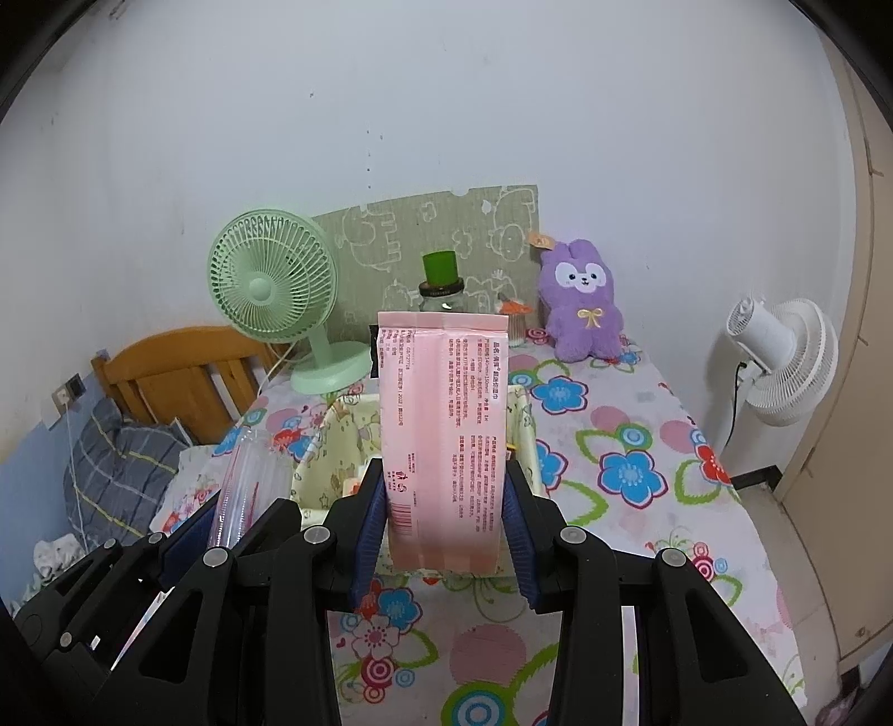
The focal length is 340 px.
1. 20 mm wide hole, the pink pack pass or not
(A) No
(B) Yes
(A) No
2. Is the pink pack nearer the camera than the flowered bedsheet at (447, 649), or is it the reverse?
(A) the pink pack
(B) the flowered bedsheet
(A) the pink pack
